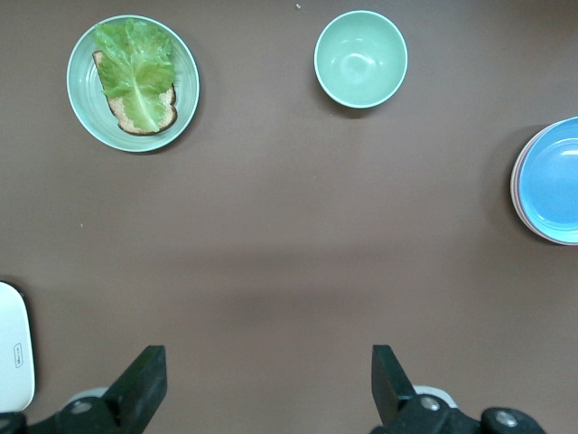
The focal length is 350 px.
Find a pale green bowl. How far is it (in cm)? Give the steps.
Position in the image: (359, 50)
Endpoints: (314, 59), (406, 59)
Apparent size = 406 - 314 = 92 px
True size ≈ 13.5 cm
Distance = focal length · true size / apparent size = 350 · 13.5 / 92 = 51.4 cm
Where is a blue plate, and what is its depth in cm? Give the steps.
Position in the image: (548, 172)
Endpoints: (548, 130), (548, 238)
Apparent size = 238 - 130 = 108 px
True size ≈ 16.8 cm
Distance = focal length · true size / apparent size = 350 · 16.8 / 108 = 54.4 cm
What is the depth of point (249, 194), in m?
0.569
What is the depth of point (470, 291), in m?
0.595
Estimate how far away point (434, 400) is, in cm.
10.5
